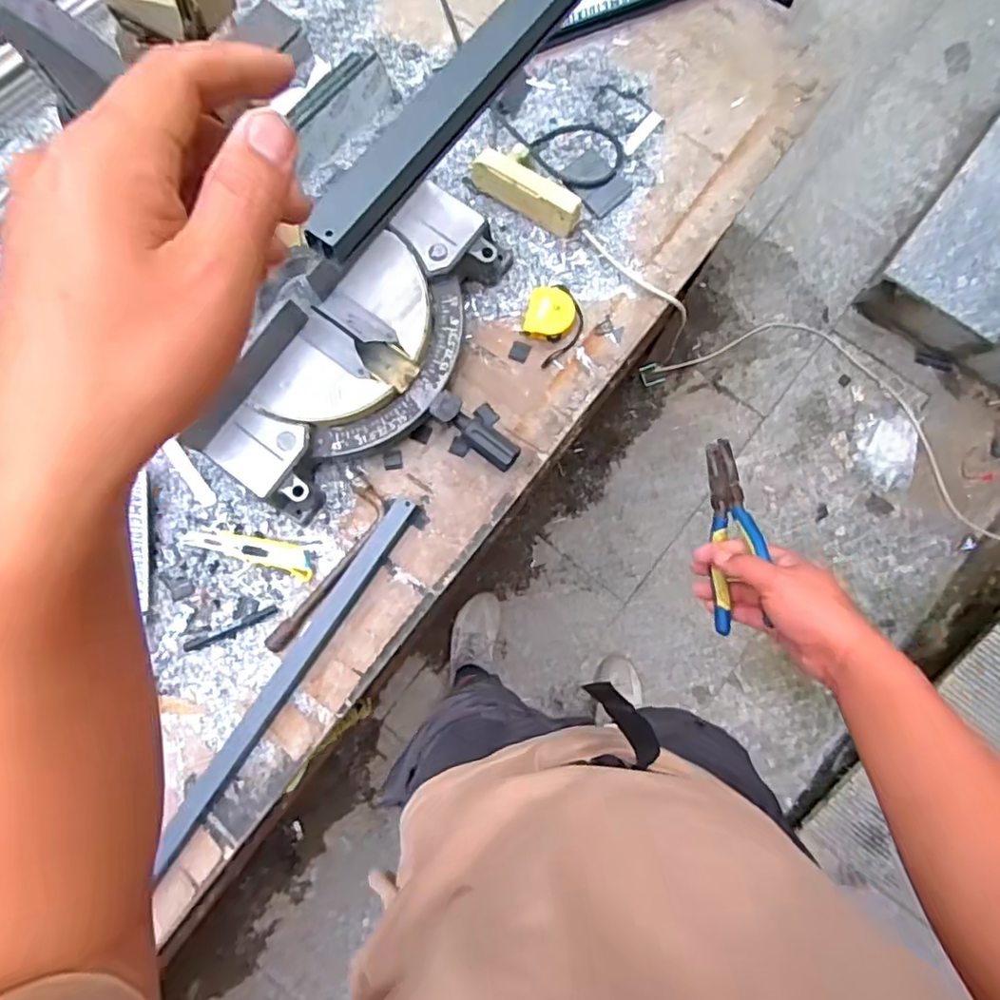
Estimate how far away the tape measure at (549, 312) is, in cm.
85.9
